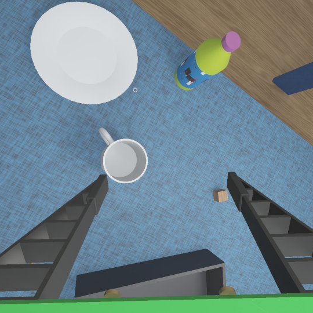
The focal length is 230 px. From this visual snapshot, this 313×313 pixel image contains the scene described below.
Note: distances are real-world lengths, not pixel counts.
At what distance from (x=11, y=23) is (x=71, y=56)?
121mm

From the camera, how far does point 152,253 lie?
558mm

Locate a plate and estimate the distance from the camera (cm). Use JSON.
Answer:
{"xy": [83, 53], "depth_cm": 50.9}

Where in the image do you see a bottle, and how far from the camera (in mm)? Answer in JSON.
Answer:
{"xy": [206, 61], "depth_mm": 434}

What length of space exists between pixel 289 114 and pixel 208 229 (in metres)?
1.536

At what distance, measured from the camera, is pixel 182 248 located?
0.579 metres

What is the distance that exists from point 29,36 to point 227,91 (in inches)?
18.29

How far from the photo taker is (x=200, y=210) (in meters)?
0.592

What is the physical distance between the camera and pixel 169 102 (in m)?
0.566

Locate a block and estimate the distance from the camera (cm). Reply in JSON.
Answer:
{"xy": [220, 195], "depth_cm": 57.8}

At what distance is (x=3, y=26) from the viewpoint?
1.548ft

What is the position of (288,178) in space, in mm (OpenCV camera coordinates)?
(389, 66, 670)

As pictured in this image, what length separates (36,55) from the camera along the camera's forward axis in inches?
18.70

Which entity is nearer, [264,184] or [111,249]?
[111,249]

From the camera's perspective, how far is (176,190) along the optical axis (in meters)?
0.573

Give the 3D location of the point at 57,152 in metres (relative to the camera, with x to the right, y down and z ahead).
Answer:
(-0.206, -0.008, 0.499)

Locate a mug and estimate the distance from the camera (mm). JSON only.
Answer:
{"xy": [123, 159], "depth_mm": 533}

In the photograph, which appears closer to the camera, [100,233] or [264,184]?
[100,233]

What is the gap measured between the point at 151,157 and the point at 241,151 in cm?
25.4

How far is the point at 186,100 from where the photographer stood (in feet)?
1.900
